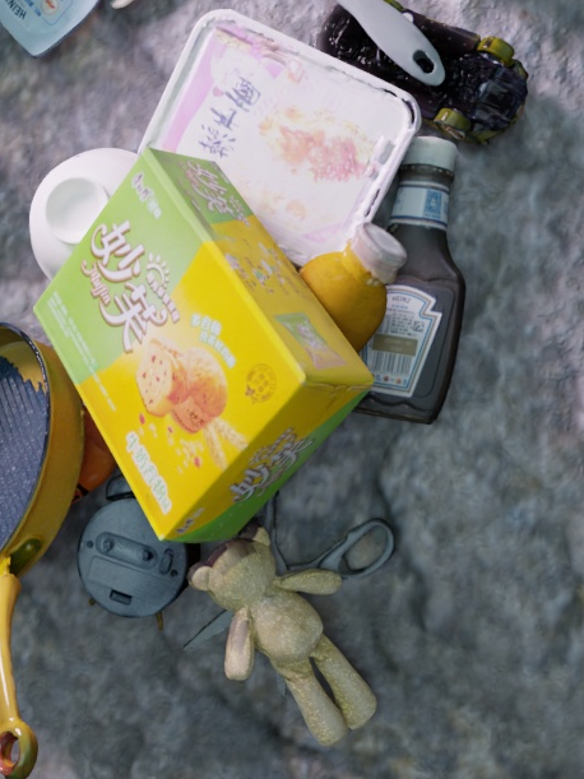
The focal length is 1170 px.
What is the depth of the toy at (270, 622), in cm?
79.8
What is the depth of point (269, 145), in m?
0.795
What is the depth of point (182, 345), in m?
0.725
